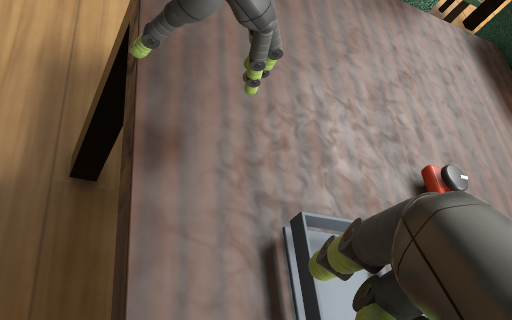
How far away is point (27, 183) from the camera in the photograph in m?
1.160

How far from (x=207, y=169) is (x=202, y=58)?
16.4 centimetres

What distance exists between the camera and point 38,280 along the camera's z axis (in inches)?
41.39

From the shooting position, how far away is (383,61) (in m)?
0.806

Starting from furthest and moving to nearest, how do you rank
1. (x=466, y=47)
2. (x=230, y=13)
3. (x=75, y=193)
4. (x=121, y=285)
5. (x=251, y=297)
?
(x=75, y=193) > (x=466, y=47) > (x=230, y=13) > (x=251, y=297) > (x=121, y=285)

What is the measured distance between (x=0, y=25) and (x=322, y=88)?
1.138 m

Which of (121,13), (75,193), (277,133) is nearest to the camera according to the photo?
(277,133)

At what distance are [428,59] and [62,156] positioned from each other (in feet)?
3.046

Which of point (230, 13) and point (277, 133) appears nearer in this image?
point (277, 133)

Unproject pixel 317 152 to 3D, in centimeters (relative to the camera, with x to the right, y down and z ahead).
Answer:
(7.7, -0.9, 58.9)

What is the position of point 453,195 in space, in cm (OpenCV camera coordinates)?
(5.4, 1.0, 12.9)

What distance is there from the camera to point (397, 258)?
4.87 inches

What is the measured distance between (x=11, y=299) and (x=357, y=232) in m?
1.040

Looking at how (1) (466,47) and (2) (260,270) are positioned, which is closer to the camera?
(2) (260,270)

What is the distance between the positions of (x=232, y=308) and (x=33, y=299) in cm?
78.6

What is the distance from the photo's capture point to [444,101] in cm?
83.6

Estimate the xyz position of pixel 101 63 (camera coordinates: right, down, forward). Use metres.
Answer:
(-0.488, -0.305, 1.487)

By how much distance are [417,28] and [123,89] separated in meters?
0.615

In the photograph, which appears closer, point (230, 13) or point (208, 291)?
point (208, 291)

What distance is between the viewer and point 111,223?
121.0 centimetres

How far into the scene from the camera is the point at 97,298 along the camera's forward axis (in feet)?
3.582

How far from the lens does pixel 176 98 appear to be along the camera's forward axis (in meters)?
0.521

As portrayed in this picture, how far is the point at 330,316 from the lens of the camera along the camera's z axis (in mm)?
456
